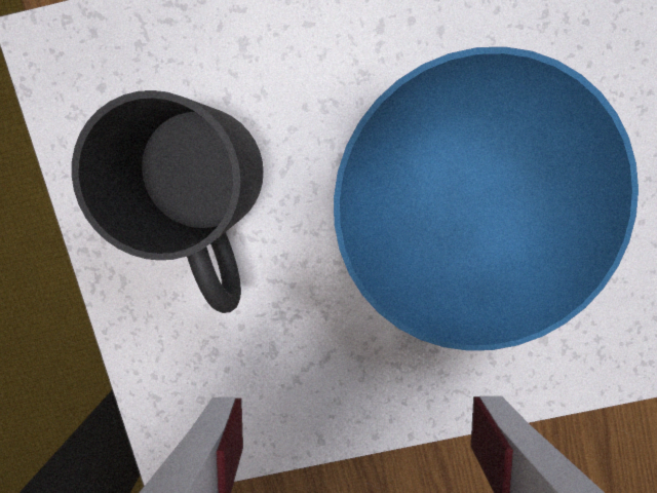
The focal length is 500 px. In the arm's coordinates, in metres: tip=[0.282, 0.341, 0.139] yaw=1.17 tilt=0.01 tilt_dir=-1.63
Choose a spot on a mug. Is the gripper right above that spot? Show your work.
Mug: pixel (169, 183)
Where the gripper would land: (343, 290)
Error right in the image: about -0.096 m
Error up in the image: about 0.063 m
Image right, in the arm's axes = (cos(yaw), sin(yaw)) = (cos(1.17), sin(1.17)) = (0.390, 0.921)
Image up, in the arm's axes = (-sin(yaw), cos(yaw)) = (-0.921, 0.390)
Move = error right * image right + error up * image up = -0.096 * (0.390, 0.921) + 0.063 * (-0.921, 0.390) = (-0.095, -0.064) m
Target = tip + move = (0.282, 0.341) + (-0.095, -0.064) = (0.187, 0.277) m
Length of the move = sqrt((-0.095)^2 + (-0.064)^2) = 0.115 m
Lined up (within 0.02 m)? 0.115 >= 0.02, so no
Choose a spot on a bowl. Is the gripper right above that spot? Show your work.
Bowl: pixel (486, 198)
Where the gripper would land: (343, 290)
Error right in the image: about 0.080 m
Error up in the image: about 0.055 m
Image right, in the arm's axes = (cos(yaw), sin(yaw)) = (cos(1.17), sin(1.17)) = (0.390, 0.921)
Image up, in the arm's axes = (-sin(yaw), cos(yaw)) = (-0.921, 0.390)
Move = error right * image right + error up * image up = 0.080 * (0.390, 0.921) + 0.055 * (-0.921, 0.390) = (-0.019, 0.095) m
Target = tip + move = (0.282, 0.341) + (-0.019, 0.095) = (0.263, 0.436) m
Length of the move = sqrt((-0.019)^2 + 0.095^2) = 0.097 m
Lined up (within 0.02 m)? 0.097 >= 0.02, so no
